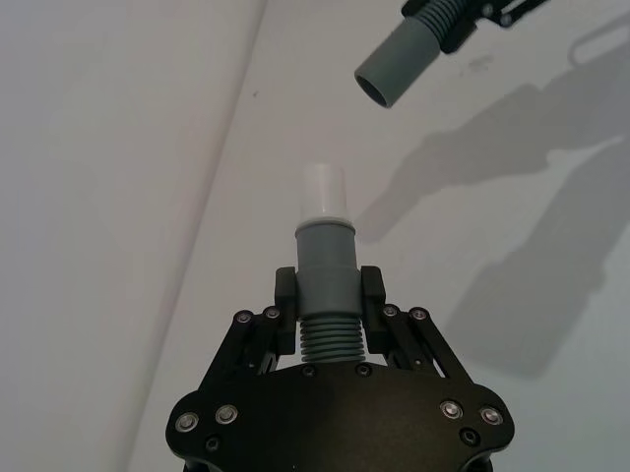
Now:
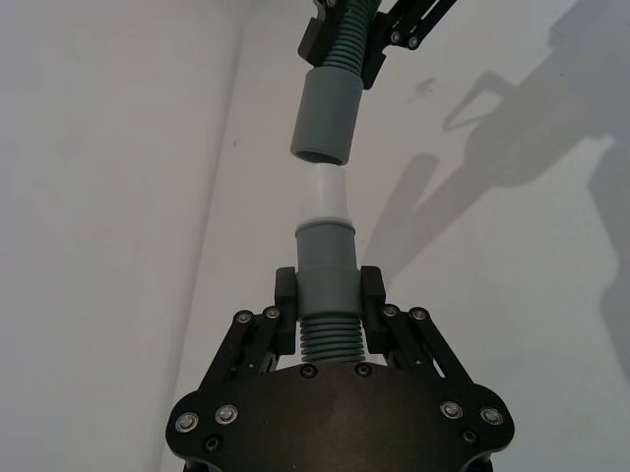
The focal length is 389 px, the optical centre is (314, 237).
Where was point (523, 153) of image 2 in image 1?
[581, 148]
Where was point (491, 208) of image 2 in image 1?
[542, 200]
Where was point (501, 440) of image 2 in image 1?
on the gripper
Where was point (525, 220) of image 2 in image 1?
[578, 217]
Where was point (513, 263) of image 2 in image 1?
[561, 259]
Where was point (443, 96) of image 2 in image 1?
[496, 77]
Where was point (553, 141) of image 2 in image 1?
[617, 139]
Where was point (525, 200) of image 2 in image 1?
[579, 196]
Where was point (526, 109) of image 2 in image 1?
[589, 103]
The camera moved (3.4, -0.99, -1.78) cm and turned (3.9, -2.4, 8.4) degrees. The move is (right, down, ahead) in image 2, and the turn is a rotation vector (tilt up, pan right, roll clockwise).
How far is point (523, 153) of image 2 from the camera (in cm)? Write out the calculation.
Match in image 1: (581, 148)
Lens distortion: small
With the camera's turn undone = (581, 148) rotated by (-3.9, 2.4, -8.4) degrees = (587, 134)
Parallax in x = 587 - 523 = 64 px
Pixels from centre = 587 - 314 = 273 px
Depth = (focal length * move right - pixels from centre * move ahead) / parallax = (389 * 3.4 - 273 * (-1.78)) / 64 = (1322.6 - (-485.94)) / 64 = 1808.54 / 64 = 28.3 cm
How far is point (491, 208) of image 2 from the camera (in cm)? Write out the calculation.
Match in image 1: (542, 200)
Lens distortion: small
With the camera's turn undone = (542, 200) rotated by (-3.9, 2.4, -8.4) degrees = (557, 191)
Parallax in x = 557 - 491 = 66 px
Pixels from centre = 557 - 314 = 243 px
Depth = (focal length * move right - pixels from centre * move ahead) / parallax = (389 * 3.4 - 243 * (-1.78)) / 66 = (1322.6 - (-432.54)) / 66 = 1755.14 / 66 = 26.6 cm
